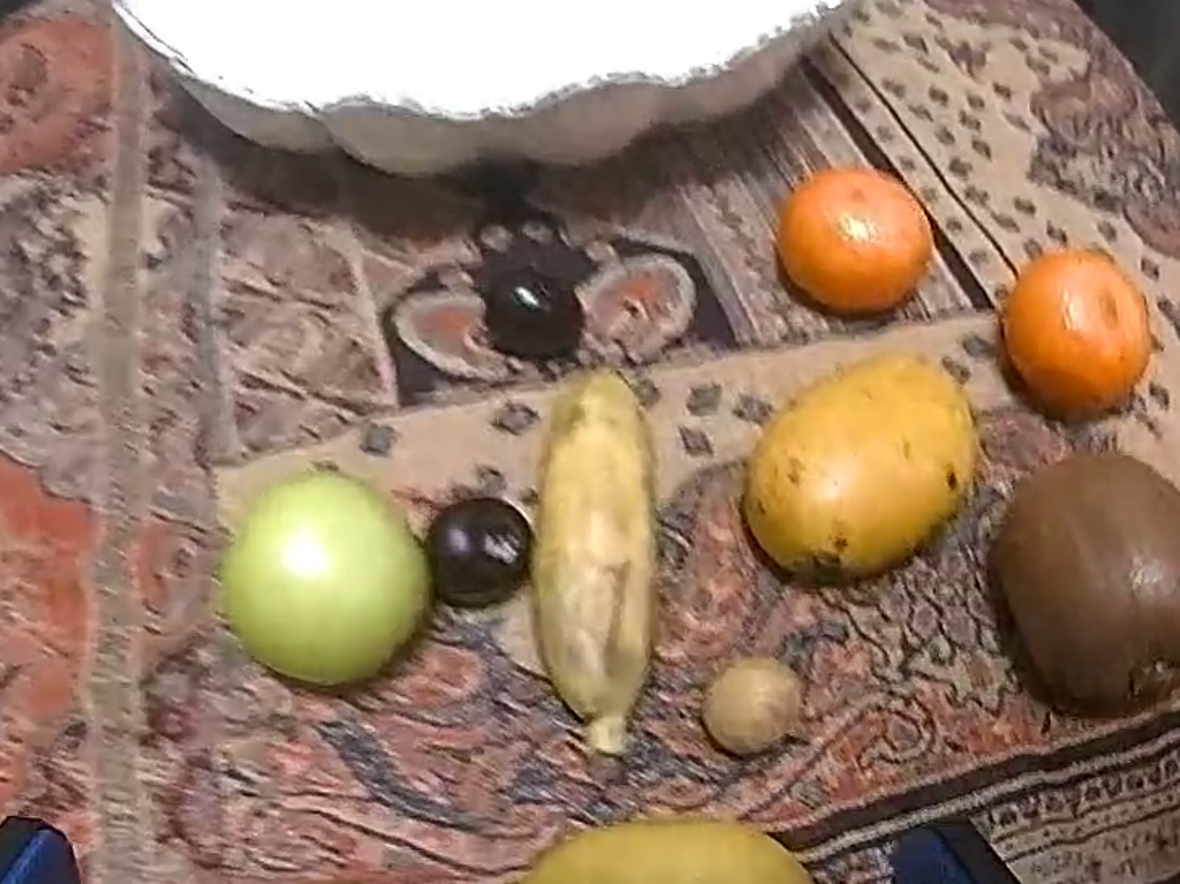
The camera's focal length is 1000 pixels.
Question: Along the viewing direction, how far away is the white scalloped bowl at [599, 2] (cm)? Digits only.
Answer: 28.2

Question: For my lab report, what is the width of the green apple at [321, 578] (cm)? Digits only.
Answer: 4.6

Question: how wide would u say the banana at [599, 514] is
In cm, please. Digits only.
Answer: 2.8

